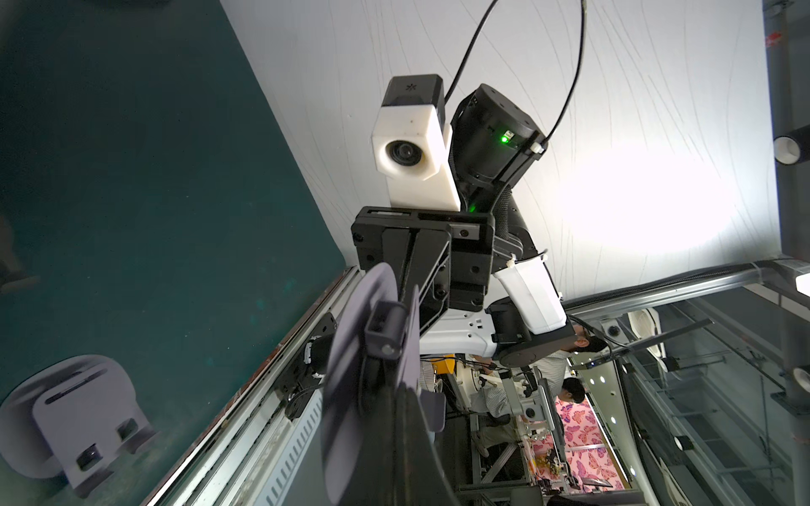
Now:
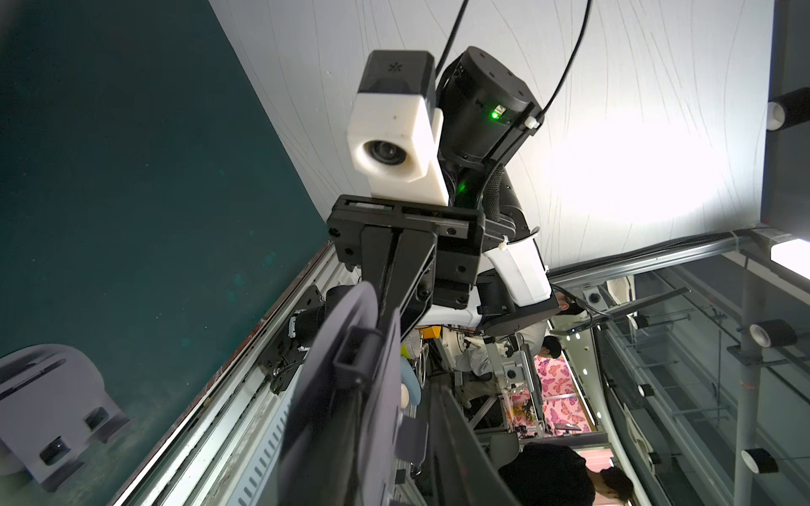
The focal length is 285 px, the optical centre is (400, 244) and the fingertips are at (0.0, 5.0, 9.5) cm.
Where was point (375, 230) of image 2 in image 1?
[394, 232]
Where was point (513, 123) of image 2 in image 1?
[520, 148]
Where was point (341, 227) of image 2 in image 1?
[363, 232]
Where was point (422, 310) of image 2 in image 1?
[438, 310]
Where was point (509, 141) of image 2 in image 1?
[517, 165]
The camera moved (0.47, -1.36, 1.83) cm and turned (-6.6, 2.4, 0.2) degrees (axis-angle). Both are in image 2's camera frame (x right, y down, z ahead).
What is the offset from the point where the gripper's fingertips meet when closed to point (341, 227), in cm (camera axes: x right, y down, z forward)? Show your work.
Match in image 1: (363, 232)
Lens distortion: small, but non-square pixels can throw off triangulation
Depth by eye: about 18.1 cm
Right of the camera = (x - centre x) * depth / focal length = (341 - 400) * 18.1 / 285 = -3.7 cm
Down from the camera = (y - centre y) * depth / focal length = (227 - 244) * 18.1 / 285 = -1.1 cm
Offset = (right, down, depth) - fingertips = (-3.7, -1.1, 18.1) - (0.0, 5.0, 9.5) = (-3.7, -6.1, 8.6) cm
Would the fingertips close on that exact spot? no
